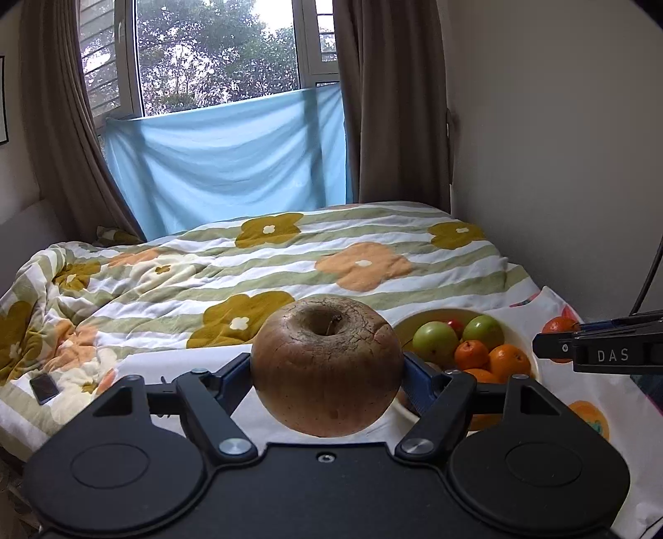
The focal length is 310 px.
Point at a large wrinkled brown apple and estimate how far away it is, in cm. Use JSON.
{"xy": [325, 358], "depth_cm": 11.6}
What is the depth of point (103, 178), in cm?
125.2
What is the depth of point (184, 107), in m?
1.290
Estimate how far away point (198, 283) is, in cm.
97.2
